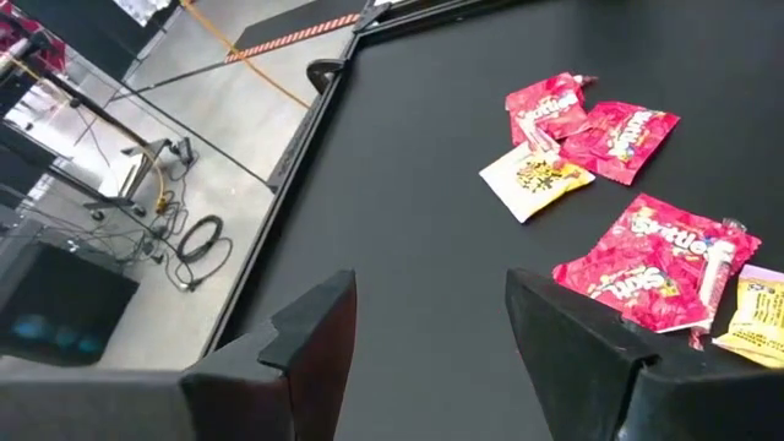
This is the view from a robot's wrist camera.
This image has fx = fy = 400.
Operator: If the camera wanted to lean toward the red candy packet at 614,147, which way would it lean, left or right?
Robot: right
Operator: If the gripper moved right, as seen from its wrist camera, would that carry it toward the red candy packet at 614,147?
Robot: yes
Operator: Measured horizontally, which side edge of the photo is a shorter distance from the yellow packet at 529,178: right or left?
Robot: right
